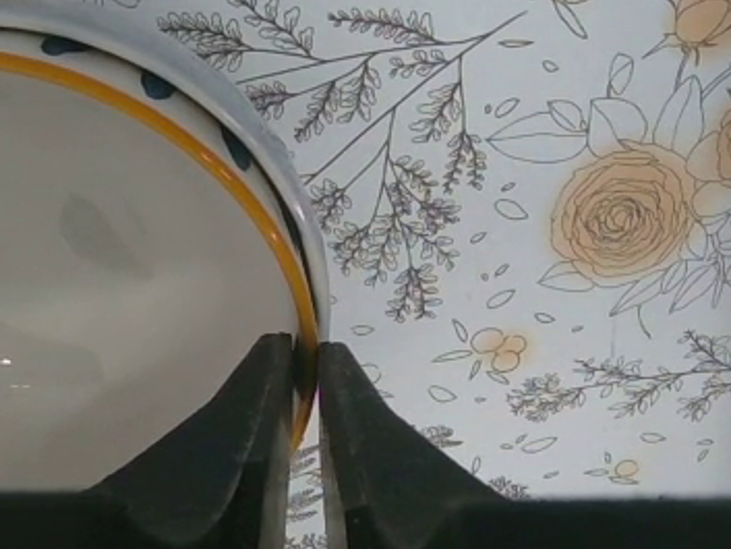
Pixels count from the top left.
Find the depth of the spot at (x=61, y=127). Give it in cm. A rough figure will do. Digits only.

16

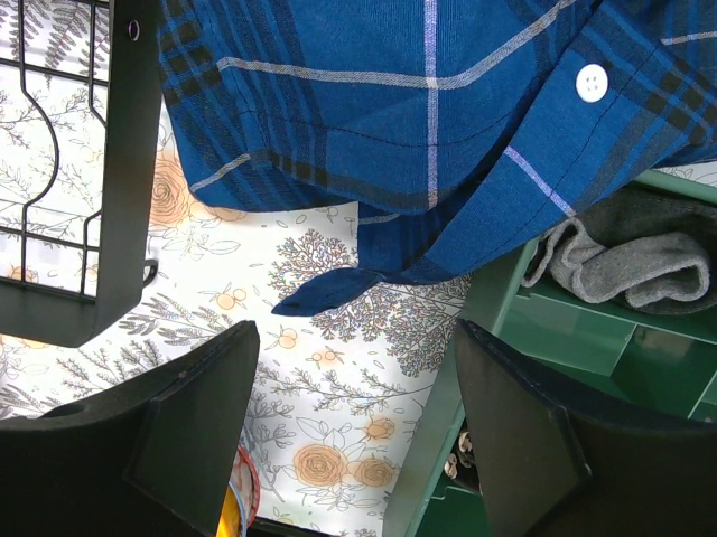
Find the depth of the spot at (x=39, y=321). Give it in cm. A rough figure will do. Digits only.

23

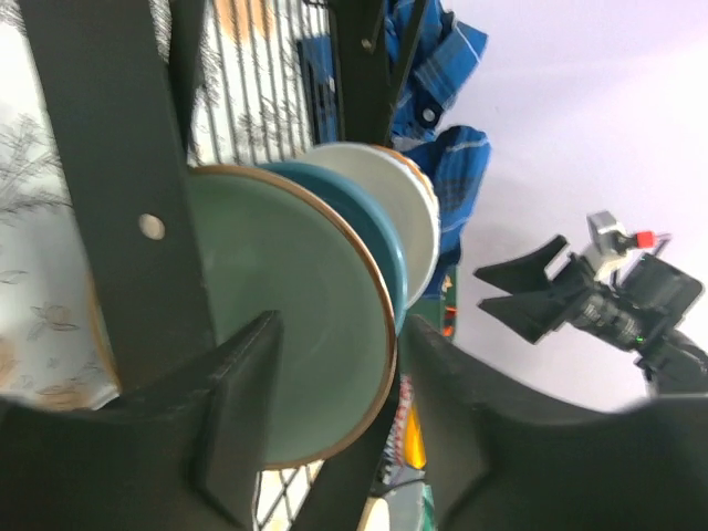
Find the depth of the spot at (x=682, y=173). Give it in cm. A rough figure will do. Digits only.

69

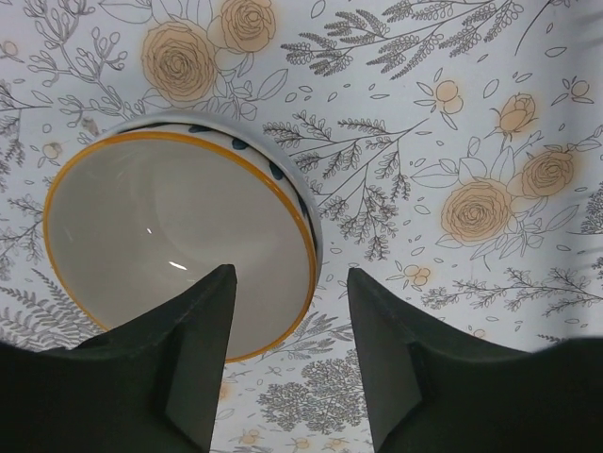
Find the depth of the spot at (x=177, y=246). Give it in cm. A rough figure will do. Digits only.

20

